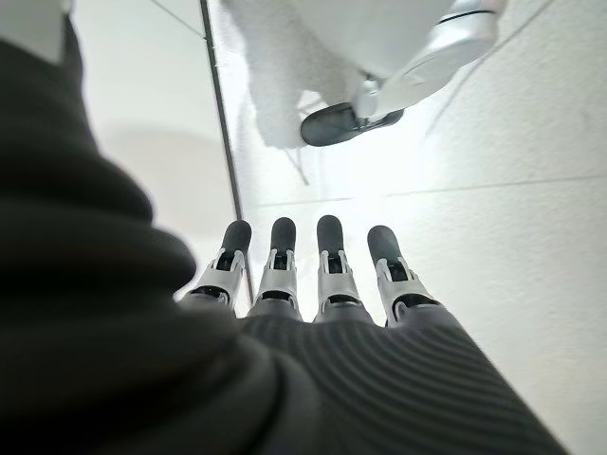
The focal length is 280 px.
> depth check: point (154, 78) vs point (217, 169), which is farther
point (217, 169)
> Distance of point (217, 169) relative to point (253, 103)? Measure in mm.
171 mm
> Depth to point (561, 373), please. Measure in mm.
561 mm
